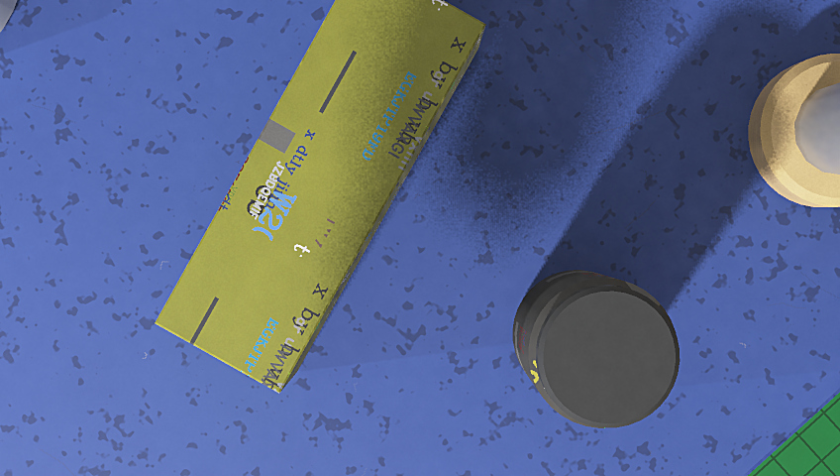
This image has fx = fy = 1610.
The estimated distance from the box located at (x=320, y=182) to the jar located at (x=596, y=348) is 0.134 m.
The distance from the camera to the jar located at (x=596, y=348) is 0.626 m.
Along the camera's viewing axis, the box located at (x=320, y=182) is 0.666 m out.
